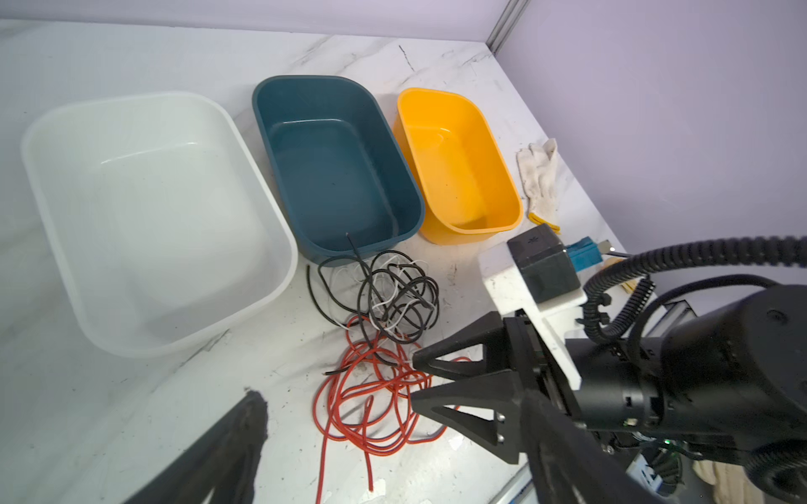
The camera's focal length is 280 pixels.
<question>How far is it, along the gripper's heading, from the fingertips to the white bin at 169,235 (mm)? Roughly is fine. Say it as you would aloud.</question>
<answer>Two hundred twenty millimetres.</answer>
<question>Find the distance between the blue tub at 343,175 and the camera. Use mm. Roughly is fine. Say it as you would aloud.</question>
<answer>Four hundred twelve millimetres.</answer>
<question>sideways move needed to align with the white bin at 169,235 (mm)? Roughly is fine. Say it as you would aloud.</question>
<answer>Left by two hundred forty millimetres.</answer>
